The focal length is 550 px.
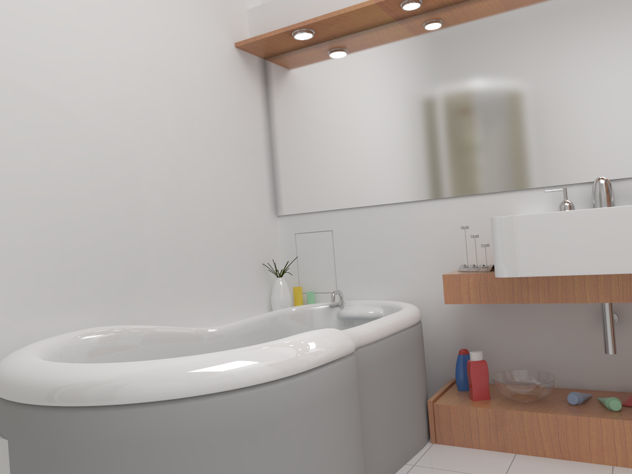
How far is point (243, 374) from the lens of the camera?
1212 millimetres

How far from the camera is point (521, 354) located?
2448 mm

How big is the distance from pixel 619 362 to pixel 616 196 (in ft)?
2.24

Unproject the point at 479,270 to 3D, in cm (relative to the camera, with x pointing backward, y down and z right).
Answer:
(-227, 14, 68)

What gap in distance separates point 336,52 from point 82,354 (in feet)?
6.32

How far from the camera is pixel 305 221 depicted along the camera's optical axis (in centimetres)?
299

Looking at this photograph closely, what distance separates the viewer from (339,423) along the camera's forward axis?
4.65ft

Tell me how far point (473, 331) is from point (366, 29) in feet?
5.17

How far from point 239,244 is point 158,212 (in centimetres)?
56

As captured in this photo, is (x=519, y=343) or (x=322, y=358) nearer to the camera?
(x=322, y=358)

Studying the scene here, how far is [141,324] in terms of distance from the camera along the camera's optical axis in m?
2.20

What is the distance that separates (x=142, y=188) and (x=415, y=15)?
4.98 ft

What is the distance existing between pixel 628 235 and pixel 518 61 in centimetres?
101

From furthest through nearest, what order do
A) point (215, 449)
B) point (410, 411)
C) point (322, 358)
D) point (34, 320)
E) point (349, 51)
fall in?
point (349, 51), point (410, 411), point (34, 320), point (322, 358), point (215, 449)

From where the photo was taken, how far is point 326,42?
2880 mm

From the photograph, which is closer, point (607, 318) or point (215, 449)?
point (215, 449)

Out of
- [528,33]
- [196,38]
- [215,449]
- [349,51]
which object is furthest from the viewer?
[349,51]

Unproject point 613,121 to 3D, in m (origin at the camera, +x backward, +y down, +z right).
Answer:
(-2.23, -0.47, 1.21)

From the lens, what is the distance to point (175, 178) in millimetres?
2416

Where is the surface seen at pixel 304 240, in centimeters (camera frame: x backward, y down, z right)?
(-300, 2, -6)

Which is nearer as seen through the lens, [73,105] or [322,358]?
[322,358]

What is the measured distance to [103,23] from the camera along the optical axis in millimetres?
2140

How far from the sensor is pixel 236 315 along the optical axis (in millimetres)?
2708
